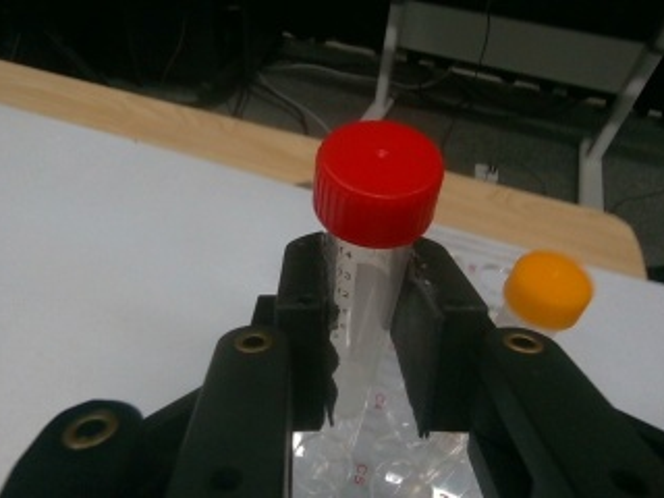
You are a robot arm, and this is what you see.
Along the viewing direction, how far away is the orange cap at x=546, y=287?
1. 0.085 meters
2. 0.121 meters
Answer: 2
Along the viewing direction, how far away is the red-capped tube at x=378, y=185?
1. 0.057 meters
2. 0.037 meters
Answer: 1
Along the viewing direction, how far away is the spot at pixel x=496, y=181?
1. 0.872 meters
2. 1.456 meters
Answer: 2
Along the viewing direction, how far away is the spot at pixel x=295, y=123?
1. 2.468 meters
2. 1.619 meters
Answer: 2
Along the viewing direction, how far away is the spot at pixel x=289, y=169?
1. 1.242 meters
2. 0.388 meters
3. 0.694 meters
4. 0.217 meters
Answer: 2
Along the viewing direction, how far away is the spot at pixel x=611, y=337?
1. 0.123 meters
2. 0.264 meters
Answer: 2
